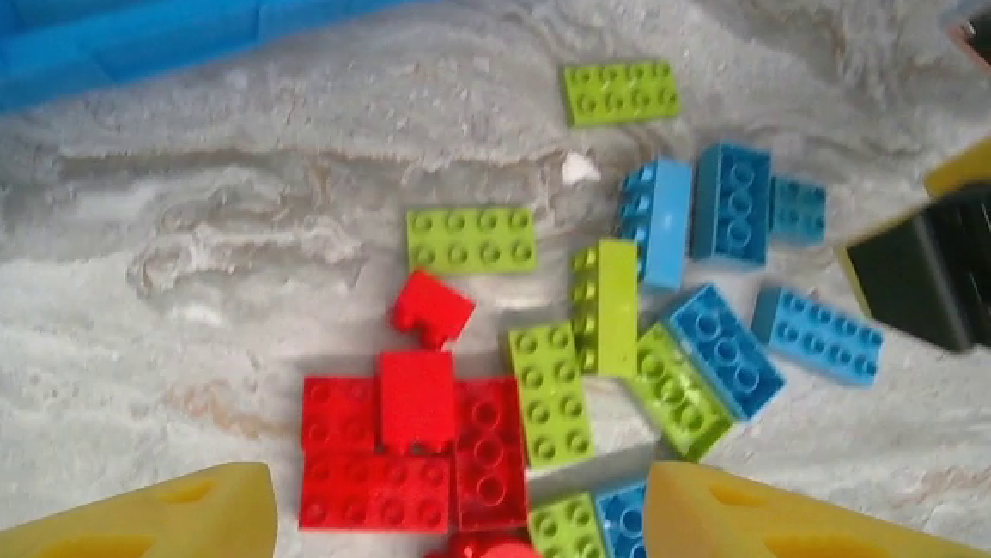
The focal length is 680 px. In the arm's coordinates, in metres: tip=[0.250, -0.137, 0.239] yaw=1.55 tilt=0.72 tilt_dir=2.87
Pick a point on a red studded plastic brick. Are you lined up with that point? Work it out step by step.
Red studded plastic brick: at (351, 490)
Spot straight below the gripper: (356, 445)
Error right in the image ~ -0.002 m
Error up in the image ~ -0.019 m
Image right, in the arm's axes = (cos(yaw), sin(yaw)) = (cos(1.55), sin(1.55)) = (0.021, 1.000)
Image up, in the arm's axes = (-sin(yaw), cos(yaw)) = (-1.000, 0.021)
Move = error right * image right + error up * image up = -0.002 * (0.021, 1.000) + (-0.019) * (-1.000, 0.021) = (0.019, -0.002) m
Target = tip + move = (0.250, -0.137) + (0.019, -0.002) = (0.269, -0.139) m
Length of the move = sqrt(0.019**2 + (-0.002)**2) = 0.019 m
Lined up (within 0.02 m)? 0.019 < 0.02, so yes
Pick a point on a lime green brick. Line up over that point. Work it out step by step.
Lime green brick: at (565, 533)
Spot straight below the gripper: (356, 445)
Error right in the image ~ 0.094 m
Error up in the image ~ -0.039 m
Image right, in the arm's axes = (cos(yaw), sin(yaw)) = (cos(1.55), sin(1.55)) = (0.021, 1.000)
Image up, in the arm's axes = (-sin(yaw), cos(yaw)) = (-1.000, 0.021)
Move = error right * image right + error up * image up = 0.094 * (0.021, 1.000) + (-0.039) * (-1.000, 0.021) = (0.041, 0.093) m
Target = tip + move = (0.250, -0.137) + (0.041, 0.093) = (0.291, -0.044) m
Length of the move = sqrt(0.041**2 + 0.093**2) = 0.102 m
Lined up already (within 0.02 m)? 0.102 >= 0.02, so no
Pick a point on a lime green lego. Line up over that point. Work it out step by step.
Lime green lego: at (450, 241)
Spot straight below the gripper: (356, 445)
Error right in the image ~ 0.042 m
Error up in the image ~ 0.094 m
Image right, in the arm's axes = (cos(yaw), sin(yaw)) = (cos(1.55), sin(1.55)) = (0.021, 1.000)
Image up, in the arm's axes = (-sin(yaw), cos(yaw)) = (-1.000, 0.021)
Move = error right * image right + error up * image up = 0.042 * (0.021, 1.000) + 0.094 * (-1.000, 0.021) = (-0.093, 0.044) m
Target = tip + move = (0.250, -0.137) + (-0.093, 0.044) = (0.157, -0.093) m
Length of the move = sqrt((-0.093)**2 + 0.044**2) = 0.103 m
Lined up already (within 0.02 m)? 0.103 >= 0.02, so no
